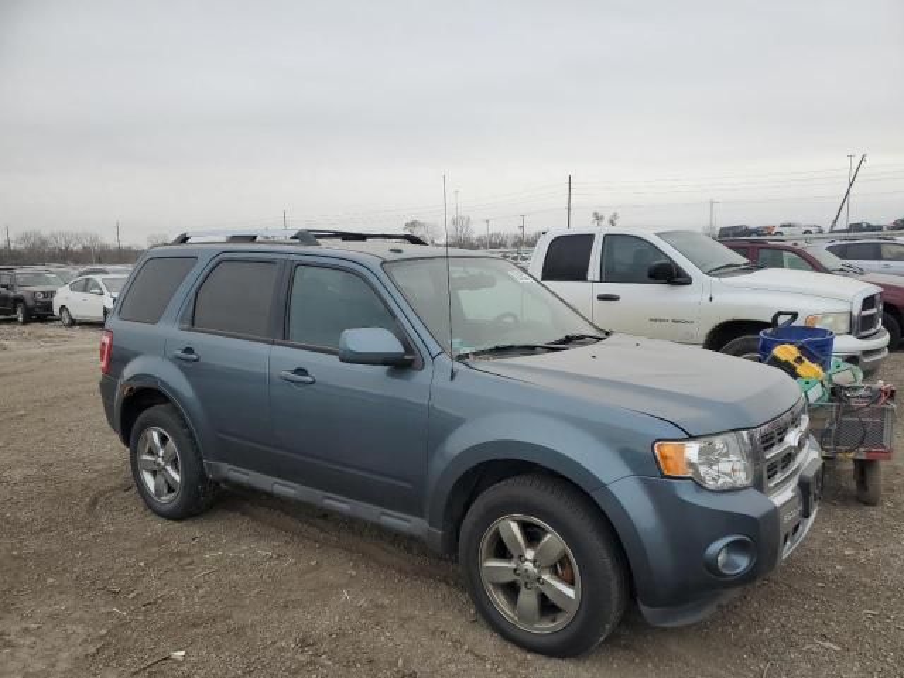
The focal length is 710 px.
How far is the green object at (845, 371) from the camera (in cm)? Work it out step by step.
Edges: (830, 367), (863, 380)
Actual span ≈ 25.6 cm
Apparent span = √((863 - 830)² + (380 - 367)²) = 35 px
Depth = focal length × actual span / apparent span = 710 × 25.6 / 35 = 519.3 cm
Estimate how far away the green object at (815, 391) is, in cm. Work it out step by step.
Edges: (799, 385), (827, 385)
Actual span ≈ 18.0 cm
Apparent span = 827 - 799 = 28 px
Depth = focal length × actual span / apparent span = 710 × 18.0 / 28 = 456.4 cm
